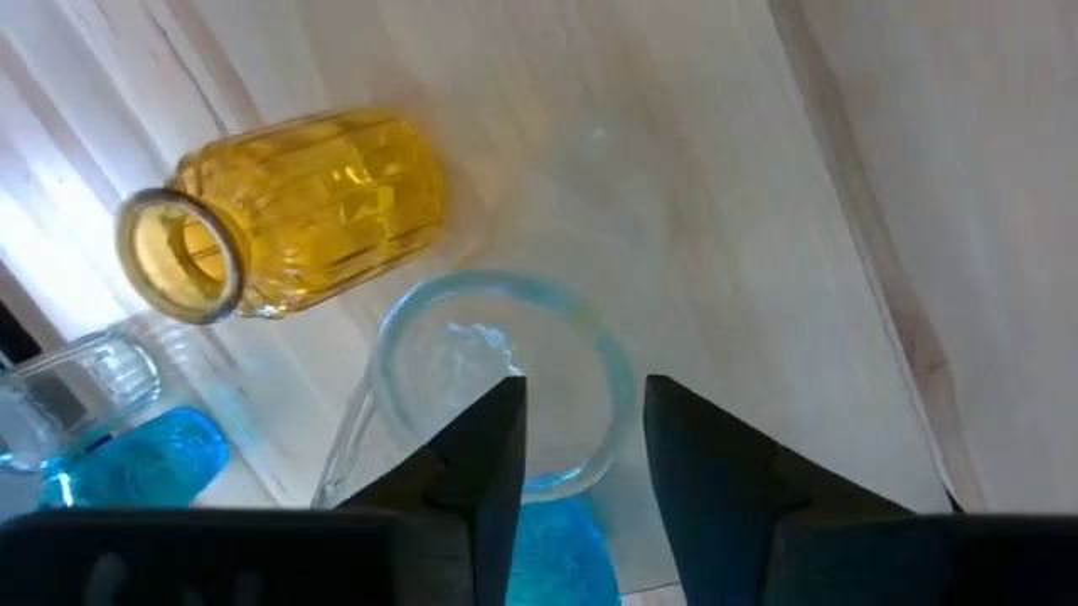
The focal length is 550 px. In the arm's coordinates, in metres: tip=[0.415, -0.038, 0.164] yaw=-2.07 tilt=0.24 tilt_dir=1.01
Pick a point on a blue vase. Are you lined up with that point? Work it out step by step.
Blue vase: pixel (152, 468)
Where the gripper would land: (642, 257)
Offset right in the image ≈ -0.282 m
Offset up in the image ≈ -0.145 m
Image right, in the arm's axes = (cos(yaw), sin(yaw)) = (cos(-2.07), sin(-2.07)) = (-0.479, -0.878)
Image up, in the arm's axes = (-sin(yaw), cos(yaw)) = (0.878, -0.479)
Move = offset right × image right + offset up × image up = -0.282 × (-0.479, -0.878) + (-0.145) × (0.878, -0.479) = (0.008, 0.317) m
Goal = tip + move = (0.415, -0.038) + (0.008, 0.317) = (0.423, 0.279) m
Distance to move = √(0.008² + 0.317²) = 0.317 m
Lined up (within 0.02 m)? 0.317 ≥ 0.02, so no
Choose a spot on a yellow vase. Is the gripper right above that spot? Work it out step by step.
Yellow vase: pixel (297, 207)
Where the gripper would land: (642, 257)
Offset right in the image ≈ -0.090 m
Offset up in the image ≈ 0.031 m
Image right, in the arm's axes = (cos(yaw), sin(yaw)) = (cos(-2.07), sin(-2.07)) = (-0.479, -0.878)
Image up, in the arm's axes = (-sin(yaw), cos(yaw)) = (0.878, -0.479)
Move = offset right × image right + offset up × image up = -0.090 × (-0.479, -0.878) + 0.031 × (0.878, -0.479) = (0.070, 0.064) m
Goal = tip + move = (0.415, -0.038) + (0.070, 0.064) = (0.485, 0.026) m
Distance to move = √(0.070² + 0.064²) = 0.095 m
Lined up (within 0.02 m)? 0.095 ≥ 0.02, so no
